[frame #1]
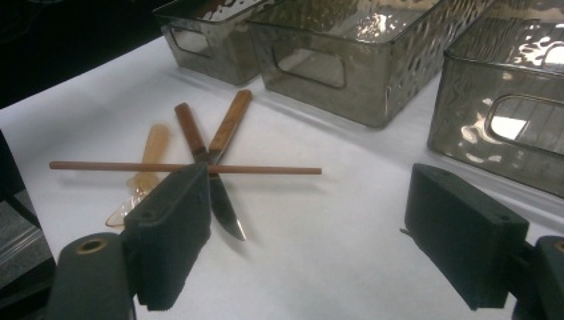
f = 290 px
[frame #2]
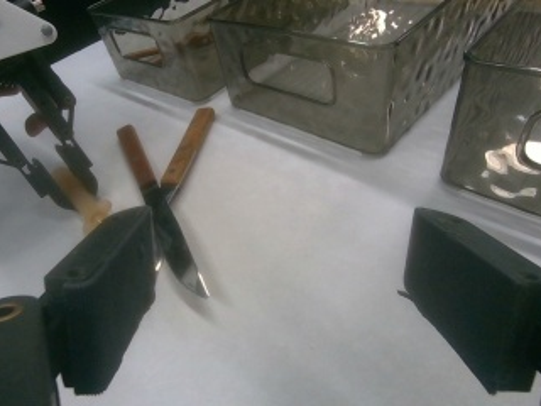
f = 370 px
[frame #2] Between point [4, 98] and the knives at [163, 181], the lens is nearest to the knives at [163, 181].
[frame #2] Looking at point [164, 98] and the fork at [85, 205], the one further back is point [164, 98].
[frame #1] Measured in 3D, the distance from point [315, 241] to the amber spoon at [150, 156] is 7 inches.
